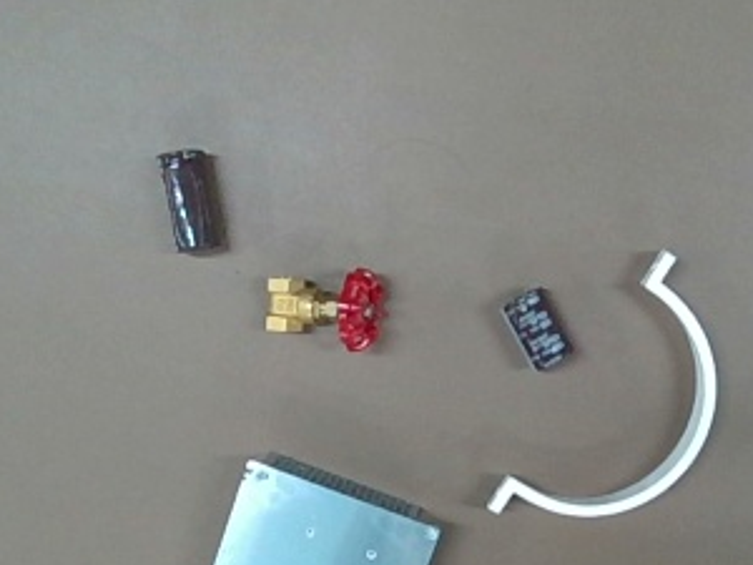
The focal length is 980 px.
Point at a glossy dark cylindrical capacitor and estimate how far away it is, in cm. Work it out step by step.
Position in the image: (189, 169)
Edge pixels: (184, 152), (203, 251)
Apparent size = sqrt((203 - 184)^2 + (251 - 152)^2) = 101 px
True size: about 6.2 cm
Depth = focal length * true size / apparent size = 980 * 6.2 / 101 = 60.2 cm
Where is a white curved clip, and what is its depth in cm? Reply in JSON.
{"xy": [606, 505], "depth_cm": 63.0}
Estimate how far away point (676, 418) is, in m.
0.638
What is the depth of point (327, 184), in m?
0.624
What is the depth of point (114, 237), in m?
0.634
